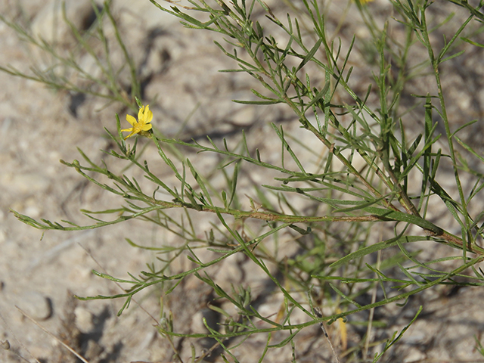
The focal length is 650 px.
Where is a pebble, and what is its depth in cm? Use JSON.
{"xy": [35, 305], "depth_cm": 22.0}
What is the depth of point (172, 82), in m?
0.278
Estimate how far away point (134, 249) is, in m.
0.240
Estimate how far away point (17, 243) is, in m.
0.238
